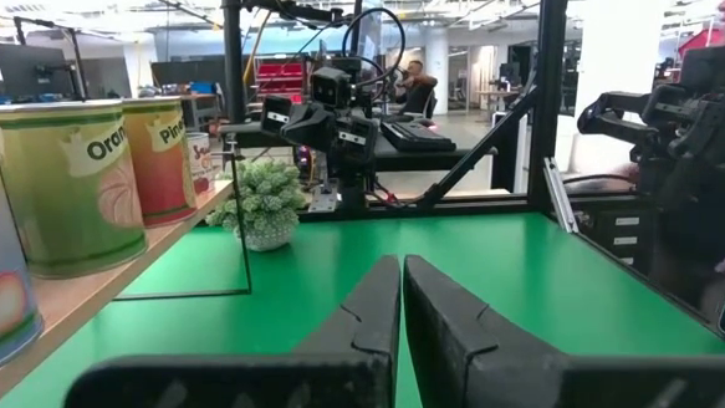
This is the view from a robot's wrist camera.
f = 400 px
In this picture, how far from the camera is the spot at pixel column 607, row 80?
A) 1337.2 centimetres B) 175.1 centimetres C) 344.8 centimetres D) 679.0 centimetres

C) 344.8 centimetres

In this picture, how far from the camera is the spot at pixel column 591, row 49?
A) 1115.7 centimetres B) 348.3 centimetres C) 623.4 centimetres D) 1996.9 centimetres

B) 348.3 centimetres

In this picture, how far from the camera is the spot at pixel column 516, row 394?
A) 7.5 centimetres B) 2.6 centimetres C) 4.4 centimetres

C) 4.4 centimetres

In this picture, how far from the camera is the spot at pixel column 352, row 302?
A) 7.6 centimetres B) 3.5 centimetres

A) 7.6 centimetres

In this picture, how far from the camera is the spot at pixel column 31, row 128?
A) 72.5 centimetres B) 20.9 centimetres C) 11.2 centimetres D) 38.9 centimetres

B) 20.9 centimetres

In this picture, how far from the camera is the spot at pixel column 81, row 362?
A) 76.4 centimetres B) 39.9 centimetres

B) 39.9 centimetres

